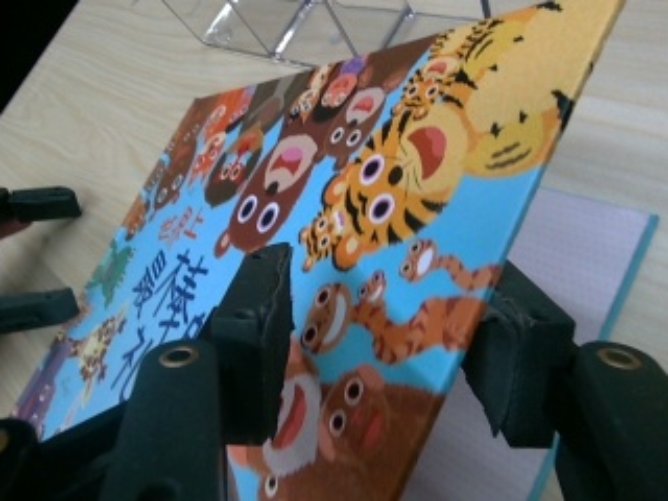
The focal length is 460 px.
By what amount is the page at (573, 245) deeper than the spot at (358, 376), in cm? Roughly is fine. Number only. Answer: 9
Find the distance between the spot at (462, 316) and the camera. Give it in cm. Roughly is fine. Number only. Answer: 7
camera to the spot at (623, 370) distance pls
Give it in cm. Roughly is fine. Number only. Answer: 6
What's the depth of the spot at (268, 462) in this frame, in cm? Roughly is fine. Number only. Answer: 9
How far does the camera sit from the spot at (573, 117), in cm? Roughly is fine. Number only. Answer: 19
